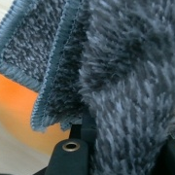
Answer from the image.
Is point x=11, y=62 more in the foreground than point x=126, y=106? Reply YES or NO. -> NO.
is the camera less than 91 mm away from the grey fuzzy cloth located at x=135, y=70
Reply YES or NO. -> YES.
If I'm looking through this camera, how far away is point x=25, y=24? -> Approximately 89 mm.
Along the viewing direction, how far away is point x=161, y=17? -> Approximately 62 mm.
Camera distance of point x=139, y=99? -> Approximately 68 mm.
